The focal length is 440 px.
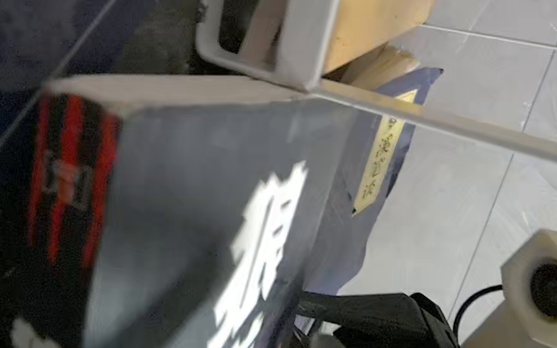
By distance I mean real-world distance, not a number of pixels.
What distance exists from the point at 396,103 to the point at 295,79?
0.024 meters

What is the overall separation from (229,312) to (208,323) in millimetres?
14

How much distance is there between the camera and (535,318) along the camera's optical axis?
199 millimetres

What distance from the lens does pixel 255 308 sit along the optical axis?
0.463 feet

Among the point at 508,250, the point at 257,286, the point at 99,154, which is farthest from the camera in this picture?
the point at 508,250

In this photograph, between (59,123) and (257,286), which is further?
(257,286)

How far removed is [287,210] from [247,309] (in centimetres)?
2.9

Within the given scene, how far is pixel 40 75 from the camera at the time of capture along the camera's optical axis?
63 millimetres

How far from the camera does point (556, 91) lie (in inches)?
29.24

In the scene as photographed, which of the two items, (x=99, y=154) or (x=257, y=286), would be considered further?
(x=257, y=286)

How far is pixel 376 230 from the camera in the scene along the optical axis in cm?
89.3

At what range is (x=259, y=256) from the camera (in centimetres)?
12.2

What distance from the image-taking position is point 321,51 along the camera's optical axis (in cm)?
11.1

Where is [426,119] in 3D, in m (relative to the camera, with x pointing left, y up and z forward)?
(-0.032, 0.012, 0.110)

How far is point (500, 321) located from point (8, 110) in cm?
23.1

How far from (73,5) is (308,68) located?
63 mm

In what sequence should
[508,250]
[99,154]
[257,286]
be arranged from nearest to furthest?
1. [99,154]
2. [257,286]
3. [508,250]

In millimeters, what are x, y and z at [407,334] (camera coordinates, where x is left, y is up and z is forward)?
(-56, -69, 240)

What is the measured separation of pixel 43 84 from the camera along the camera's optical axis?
0.064 m

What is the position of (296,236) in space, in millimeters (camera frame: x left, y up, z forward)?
(-4, -19, 162)

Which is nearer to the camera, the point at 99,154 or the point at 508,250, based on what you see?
the point at 99,154

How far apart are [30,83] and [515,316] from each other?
223 millimetres

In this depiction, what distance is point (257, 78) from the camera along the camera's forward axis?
4.68 inches
